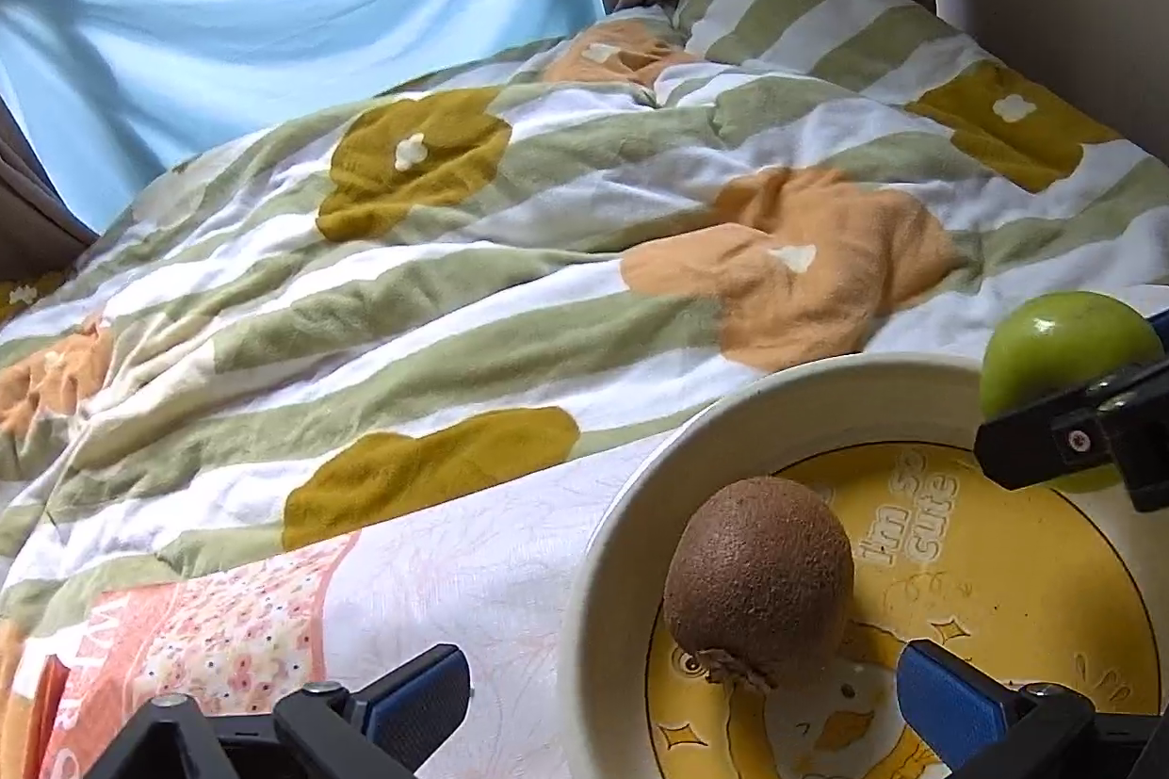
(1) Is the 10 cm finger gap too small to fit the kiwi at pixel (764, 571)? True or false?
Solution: False
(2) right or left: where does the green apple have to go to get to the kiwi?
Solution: Left
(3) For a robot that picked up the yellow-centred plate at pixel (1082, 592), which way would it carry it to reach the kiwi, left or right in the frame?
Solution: Left
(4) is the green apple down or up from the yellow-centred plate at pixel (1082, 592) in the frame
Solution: Up
